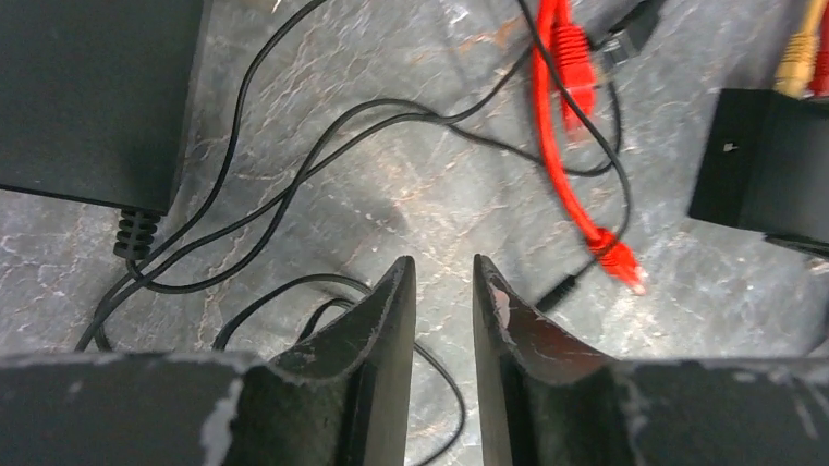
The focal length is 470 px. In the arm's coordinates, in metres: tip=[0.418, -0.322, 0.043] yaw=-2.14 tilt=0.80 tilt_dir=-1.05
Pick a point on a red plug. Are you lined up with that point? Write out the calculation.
Red plug: pixel (617, 260)
Where the gripper would land if lowered vertically: (410, 243)
Gap right in the picture ≈ 0.099 m
Gap up in the picture ≈ -0.019 m
Picture right, in the arm's axes = (cos(yaw), sin(yaw)) = (cos(-2.14), sin(-2.14)) = (-0.539, -0.842)
Picture up, in the arm's axes = (-sin(yaw), cos(yaw)) = (0.842, -0.539)
Move = gap right * picture right + gap up * picture up = 0.099 * (-0.539, -0.842) + (-0.019) * (0.842, -0.539) = (-0.069, -0.073) m
Goal = tip + move = (0.418, -0.322) + (-0.069, -0.073) = (0.349, -0.395) m
Distance to move = sqrt((-0.069)^2 + (-0.073)^2) = 0.100 m
Lined up (within 0.02 m)? 0.100 >= 0.02, so no
